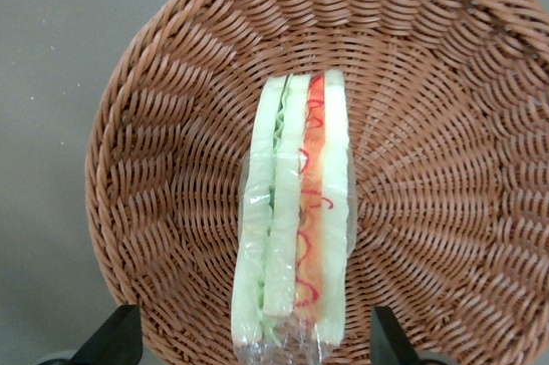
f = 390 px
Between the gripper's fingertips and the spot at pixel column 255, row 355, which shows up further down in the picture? the spot at pixel column 255, row 355
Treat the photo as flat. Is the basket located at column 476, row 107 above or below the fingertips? above
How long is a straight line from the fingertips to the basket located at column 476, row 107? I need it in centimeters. 18.4 cm
